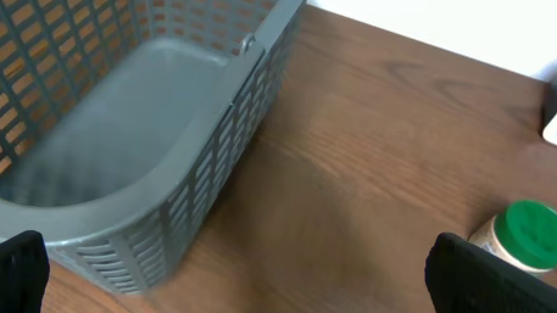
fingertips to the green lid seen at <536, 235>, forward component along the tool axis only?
22.7cm.
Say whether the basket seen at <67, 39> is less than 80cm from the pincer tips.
Yes.
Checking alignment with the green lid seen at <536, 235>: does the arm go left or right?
Right.
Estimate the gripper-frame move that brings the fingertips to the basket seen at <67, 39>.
Left 20.2cm, down 5.5cm, forward 39.5cm.
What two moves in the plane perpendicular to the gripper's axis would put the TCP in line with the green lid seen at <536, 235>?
Right 30.0cm, down 20.8cm.
